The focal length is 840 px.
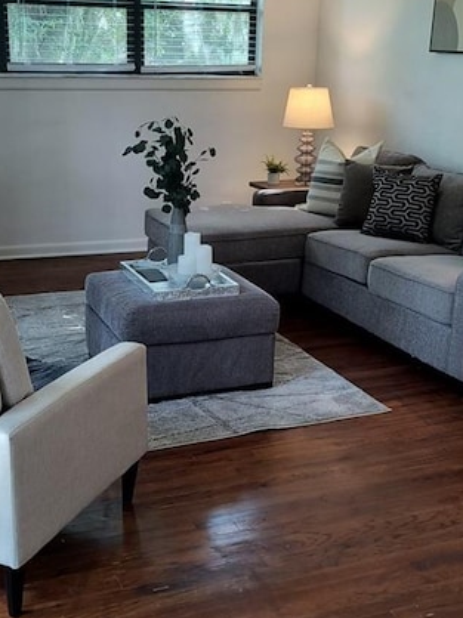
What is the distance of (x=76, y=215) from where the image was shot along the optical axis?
624 centimetres

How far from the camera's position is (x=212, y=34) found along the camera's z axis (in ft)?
21.0

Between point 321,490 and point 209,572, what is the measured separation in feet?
2.19

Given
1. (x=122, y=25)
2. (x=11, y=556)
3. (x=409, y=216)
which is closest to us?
(x=11, y=556)

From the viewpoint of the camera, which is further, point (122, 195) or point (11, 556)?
point (122, 195)

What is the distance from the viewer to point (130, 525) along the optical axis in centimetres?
282

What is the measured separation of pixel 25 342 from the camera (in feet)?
14.3

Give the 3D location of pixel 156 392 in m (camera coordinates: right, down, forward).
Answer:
(-0.34, 0.38, 3.76)

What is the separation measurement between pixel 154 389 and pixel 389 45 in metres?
3.32

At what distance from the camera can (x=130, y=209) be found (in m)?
6.40

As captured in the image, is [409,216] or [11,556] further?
[409,216]

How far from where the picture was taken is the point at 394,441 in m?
3.50

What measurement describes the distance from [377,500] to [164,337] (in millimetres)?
1188

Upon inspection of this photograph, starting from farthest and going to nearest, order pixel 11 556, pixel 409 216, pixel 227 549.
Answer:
pixel 409 216
pixel 227 549
pixel 11 556

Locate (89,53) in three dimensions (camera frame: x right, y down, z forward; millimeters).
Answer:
(-1024, -1837, 6023)

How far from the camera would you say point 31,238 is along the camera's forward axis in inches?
242

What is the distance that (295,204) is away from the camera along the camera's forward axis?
233 inches

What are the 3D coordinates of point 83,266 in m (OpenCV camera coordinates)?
(-1.06, -0.30, 5.96)

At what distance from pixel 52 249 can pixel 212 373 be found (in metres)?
2.80

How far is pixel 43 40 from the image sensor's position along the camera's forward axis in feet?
19.2

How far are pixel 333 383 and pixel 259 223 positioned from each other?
1.41 metres

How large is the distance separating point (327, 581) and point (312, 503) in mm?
467
